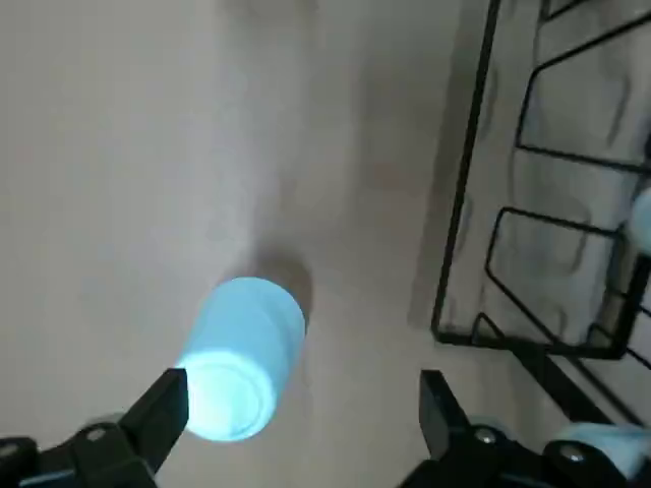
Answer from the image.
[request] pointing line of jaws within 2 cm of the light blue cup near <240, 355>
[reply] No.
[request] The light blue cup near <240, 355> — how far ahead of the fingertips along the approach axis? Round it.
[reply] Roughly 3 cm.
